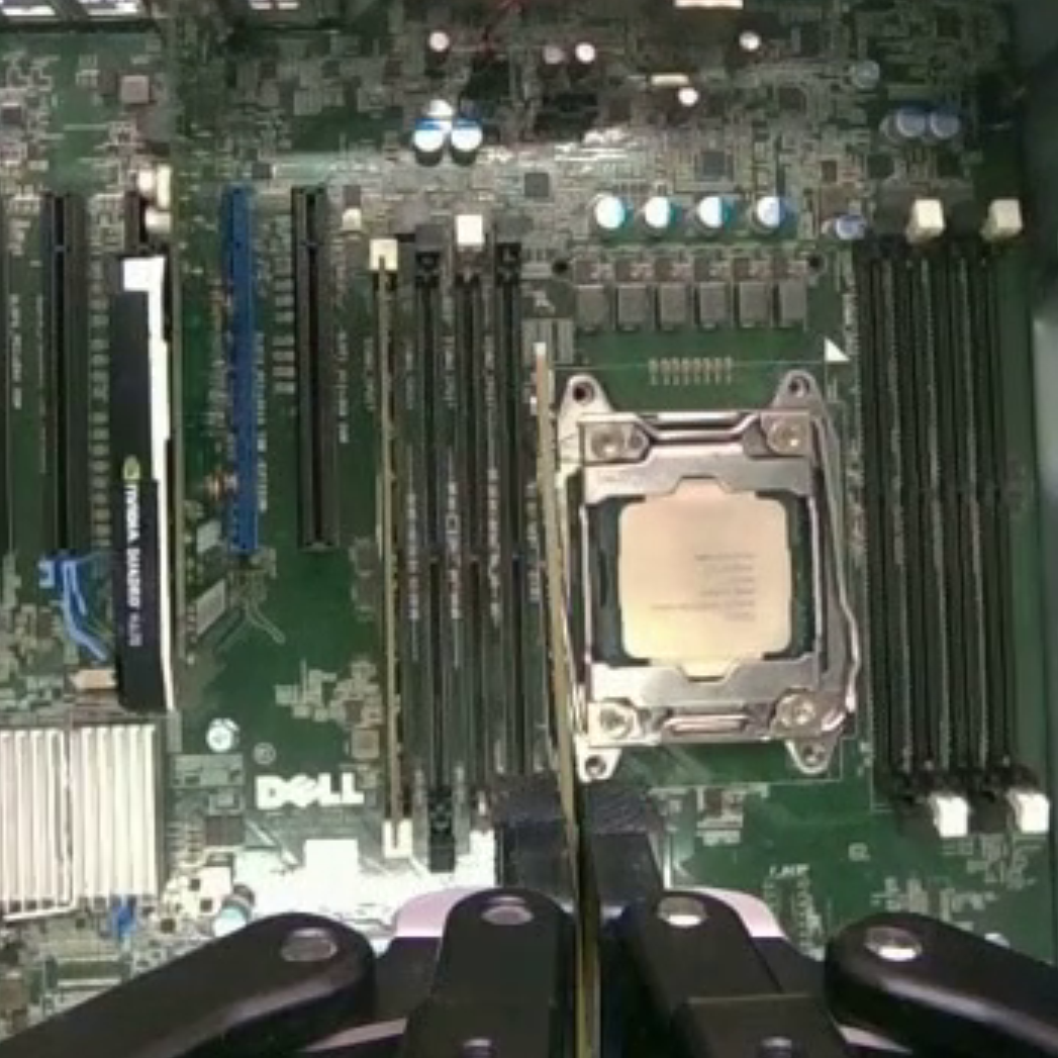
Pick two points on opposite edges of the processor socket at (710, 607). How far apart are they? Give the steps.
Real size ≈ 8.3 cm
Opposite edges: (698, 414), (719, 741)
Apparent size = sqrt((719 - 698)^2 + (741 - 414)^2) = 328 px
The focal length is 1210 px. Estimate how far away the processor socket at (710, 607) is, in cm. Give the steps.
Depth = focal length * real size / apparent size = 1210 * 8.3 / 328 = 30.6 cm
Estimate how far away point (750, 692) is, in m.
0.30
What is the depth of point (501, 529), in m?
0.30
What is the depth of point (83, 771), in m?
0.29
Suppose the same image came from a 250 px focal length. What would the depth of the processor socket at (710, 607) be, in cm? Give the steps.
Depth = focal length * real size / apparent size = 250 * 8.3 / 328 = 6.3 cm
